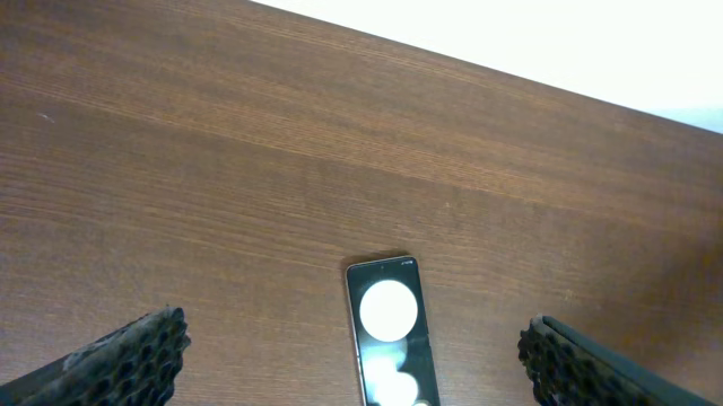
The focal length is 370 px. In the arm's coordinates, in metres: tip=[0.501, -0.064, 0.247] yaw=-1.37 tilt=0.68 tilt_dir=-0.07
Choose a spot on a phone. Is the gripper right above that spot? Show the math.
Phone: at (398, 378)
Spot straight below the gripper: (302, 291)
Gap right in the picture ≈ 0.091 m
Gap up in the picture ≈ -0.079 m
Picture right, in the arm's axes = (cos(yaw), sin(yaw)) = (cos(-1.37), sin(-1.37)) = (0.199, -0.980)
Picture up, in the arm's axes = (-sin(yaw), cos(yaw)) = (0.980, 0.199)
Move = gap right * picture right + gap up * picture up = 0.091 * (0.199, -0.980) + (-0.079) * (0.980, 0.199) = (-0.059, -0.105) m
Target = tip + move = (0.501, -0.064) + (-0.059, -0.105) = (0.442, -0.169) m
Length of the move = sqrt((-0.059)^2 + (-0.105)^2) = 0.120 m
Lined up (within 0.02 m)? 0.120 >= 0.02, so no
